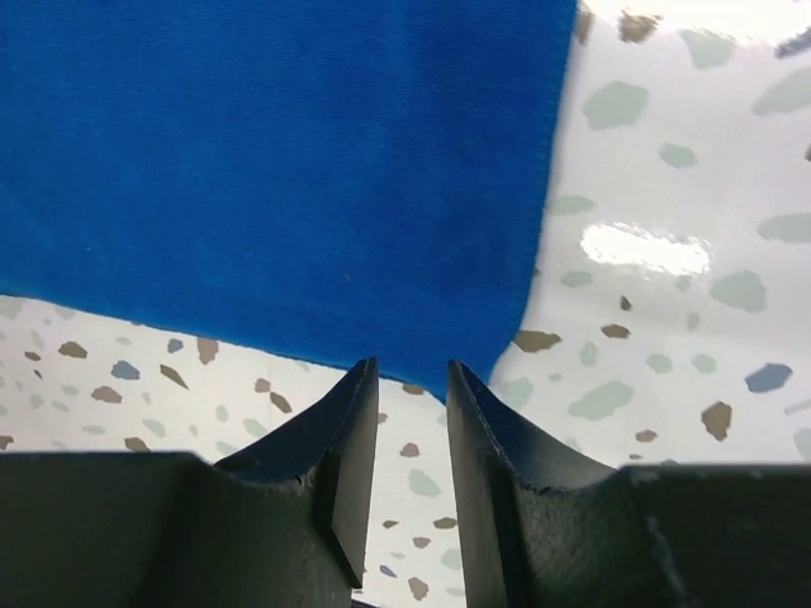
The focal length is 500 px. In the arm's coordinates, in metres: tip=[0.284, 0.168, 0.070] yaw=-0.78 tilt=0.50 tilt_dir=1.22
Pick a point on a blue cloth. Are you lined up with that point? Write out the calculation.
Blue cloth: pixel (297, 177)
Where the gripper would land: (445, 296)
Gap right in the image ≈ -0.059 m
Gap up in the image ≈ 0.046 m
Image right, in the arm's axes = (cos(yaw), sin(yaw)) = (cos(-0.78), sin(-0.78)) = (0.711, -0.703)
Image up, in the arm's axes = (-sin(yaw), cos(yaw)) = (0.703, 0.711)
Move = gap right × image right + gap up × image up = -0.059 × (0.711, -0.703) + 0.046 × (0.703, 0.711) = (-0.010, 0.074) m
Target = tip + move = (0.284, 0.168) + (-0.010, 0.074) = (0.274, 0.242) m
Length of the move = √((-0.010)² + 0.074²) = 0.075 m
Lined up (within 0.02 m)? 0.075 ≥ 0.02, so no
